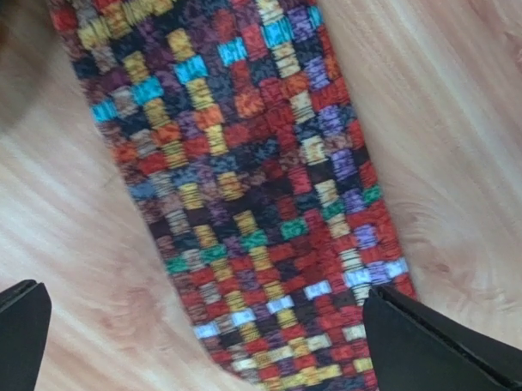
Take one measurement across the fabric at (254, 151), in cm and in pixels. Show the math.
True size ≈ 7.3 cm
Endpoints: (131, 194), (356, 117)
Size in pixels = √((356 - 131)² + (194 - 117)²) = 238 px
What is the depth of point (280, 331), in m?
0.20
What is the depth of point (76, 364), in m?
0.22
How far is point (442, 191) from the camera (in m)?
0.17
